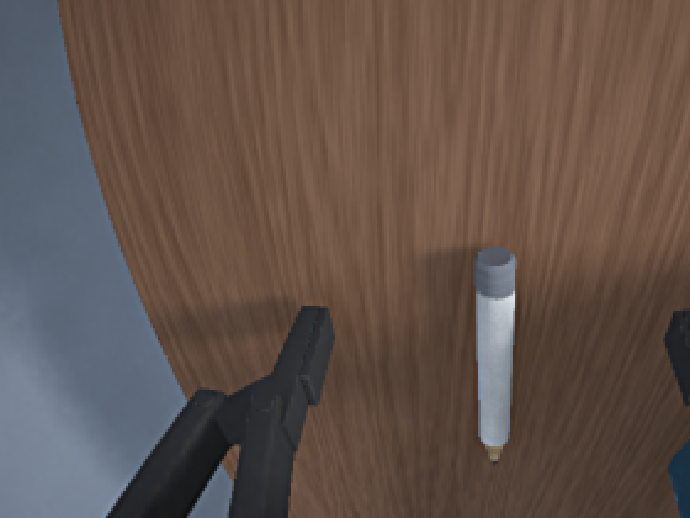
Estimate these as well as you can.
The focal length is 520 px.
- Checking: how far is the spot at (427, 178) from the pen at (494, 344)? Use millimetres. A rough figure will do. Just the number.
= 47
- So how far away from us is the pen at (494, 344) in this picture? Use millimetres. A rough figure will do. Just the number.
= 129
- farther from camera: the spot at (181, 119) than the spot at (656, 366)? Write 1 for yes and 0 for no.
= 0
